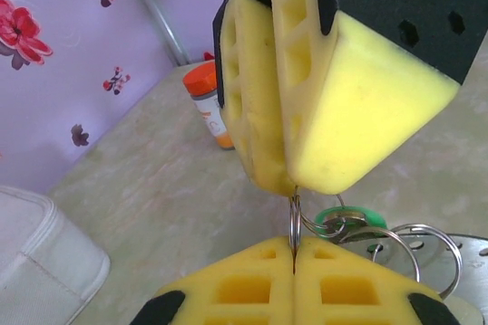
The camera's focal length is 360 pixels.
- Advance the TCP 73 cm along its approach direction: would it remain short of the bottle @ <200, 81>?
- no
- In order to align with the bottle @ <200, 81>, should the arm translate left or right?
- left
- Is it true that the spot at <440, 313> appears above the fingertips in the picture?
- no
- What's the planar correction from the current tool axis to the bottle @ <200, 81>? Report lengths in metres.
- 0.114 m to the left and 0.093 m down
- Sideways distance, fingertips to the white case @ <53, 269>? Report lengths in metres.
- 0.217 m to the left
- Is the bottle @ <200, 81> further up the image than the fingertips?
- yes
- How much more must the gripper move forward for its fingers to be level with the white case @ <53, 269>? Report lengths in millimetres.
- roughly 139 mm
